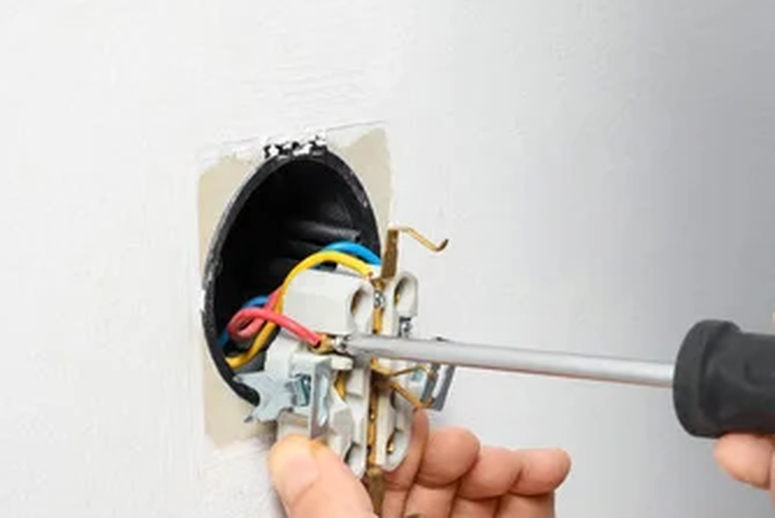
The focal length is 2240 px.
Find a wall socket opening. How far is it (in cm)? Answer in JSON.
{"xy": [279, 235], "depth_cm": 57.2}
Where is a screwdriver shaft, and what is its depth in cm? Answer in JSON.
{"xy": [511, 358], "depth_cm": 50.7}
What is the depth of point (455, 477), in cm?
59.4
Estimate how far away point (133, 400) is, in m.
0.514
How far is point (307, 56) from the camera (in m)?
0.530
